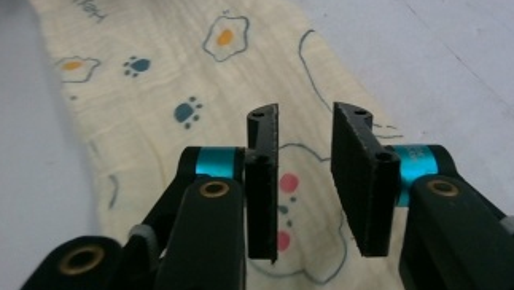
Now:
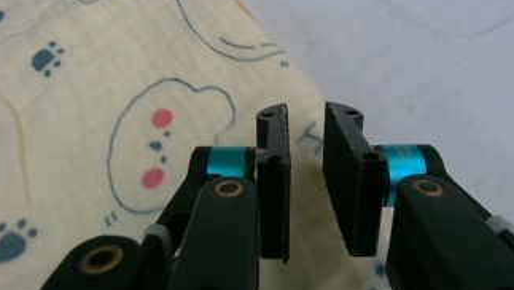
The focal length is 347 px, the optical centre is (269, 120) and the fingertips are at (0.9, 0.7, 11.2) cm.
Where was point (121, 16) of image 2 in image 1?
[250, 75]
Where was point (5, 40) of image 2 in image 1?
[153, 90]
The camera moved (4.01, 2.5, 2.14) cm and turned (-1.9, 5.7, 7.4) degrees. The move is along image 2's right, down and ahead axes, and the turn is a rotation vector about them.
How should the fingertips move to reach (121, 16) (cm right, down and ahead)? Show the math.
In image 1: (250, 75)
Lens distortion: small
Without the rotation = (250, 75) rotated by (1.9, -5.7, -7.4) degrees = (208, 68)
Shift in x = 208 − 121 = 87 px
Pixels from centre = 208 − 269 = -61 px
Depth = (focal length × move right − pixels from centre × move ahead) / shift = (347 × 4.01 − (-61) × 2.14) / 87 = (1391.47 − (-130.54)) / 87 = 1522.01 / 87 = 17.5 cm
Right of the camera = (x − centre x) × depth / focal length = (121 − 269) × 17.5 / 347 = -7.5 cm
Down from the camera = (y − centre y) × depth / focal length = (16 − 120) × 17.5 / 347 = -5.2 cm
From the fingertips = (right, down, depth) − fingertips = (-7.5, -5.2, 17.5) − (0.9, 0.7, 11.2) = (-8.4, -5.9, 6.3) cm
Between the fingers? no
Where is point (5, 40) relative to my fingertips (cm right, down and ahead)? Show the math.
In image 1: (153, 90)
Lens distortion: small
Without the rotation = (153, 90) rotated by (1.9, -5.7, -7.4) degrees = (109, 95)
Shift in x = 109 − 5 = 104 px
Pixels from centre = 109 − 269 = -160 px
Depth = (focal length × move right − pixels from centre × move ahead) / shift = (347 × 4.01 − (-160) × 2.14) / 104 = (1391.47 − (-342.4)) / 104 = 1733.87 / 104 = 16.7 cm
Right of the camera ≈ -12.9 cm
Down from the camera ≈ -3.9 cm
From the fingertips = (right, down, depth) − fingertips = (-12.9, -3.9, 16.7) − (0.9, 0.7, 11.2) = (-13.8, -4.6, 5.5) cm
Between the fingers? no
